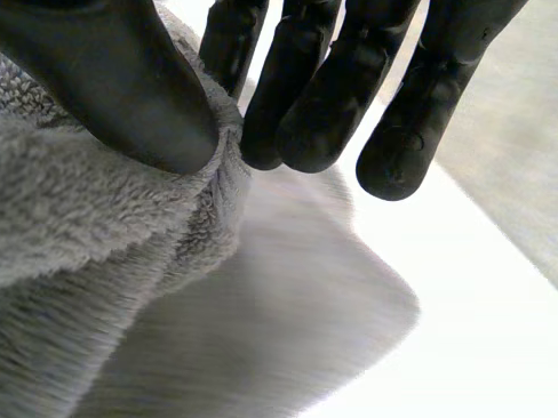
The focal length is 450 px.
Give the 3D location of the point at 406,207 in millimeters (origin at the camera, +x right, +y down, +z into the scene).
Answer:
(132, -2, 477)

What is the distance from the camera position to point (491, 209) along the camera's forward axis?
24.18 inches

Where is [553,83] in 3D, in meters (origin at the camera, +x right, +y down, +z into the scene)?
(0.335, -0.153, 0.564)

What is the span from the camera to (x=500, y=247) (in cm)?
55.5

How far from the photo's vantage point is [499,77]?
0.603m

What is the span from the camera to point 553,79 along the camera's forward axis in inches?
22.21

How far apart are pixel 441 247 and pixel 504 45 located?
320 mm

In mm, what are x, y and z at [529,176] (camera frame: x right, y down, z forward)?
(316, -41, 584)

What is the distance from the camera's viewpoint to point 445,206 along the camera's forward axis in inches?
21.72

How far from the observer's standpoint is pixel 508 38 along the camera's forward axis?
1.949 feet

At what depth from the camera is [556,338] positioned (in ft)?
1.485

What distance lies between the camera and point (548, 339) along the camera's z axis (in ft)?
1.438

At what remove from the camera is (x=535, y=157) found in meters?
0.579
